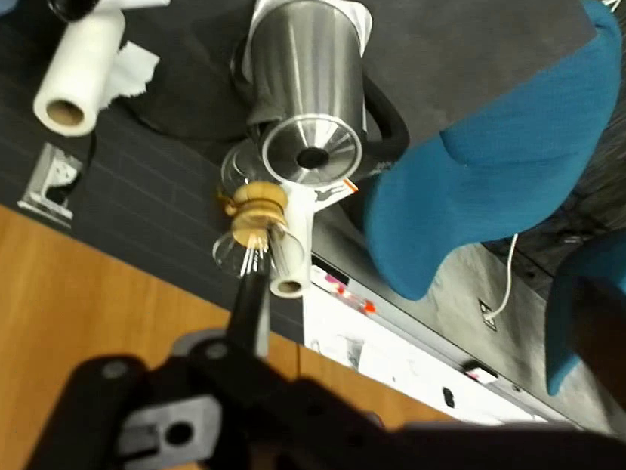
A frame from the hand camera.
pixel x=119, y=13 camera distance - 29 in
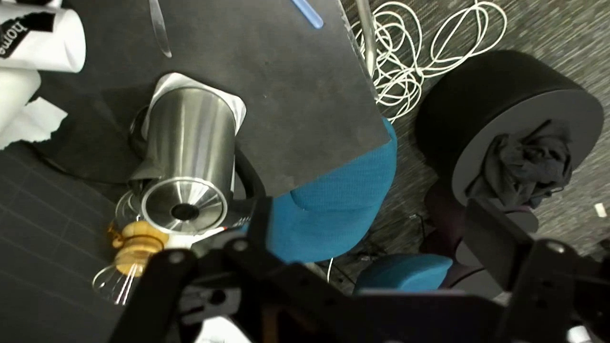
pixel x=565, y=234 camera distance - 104 in
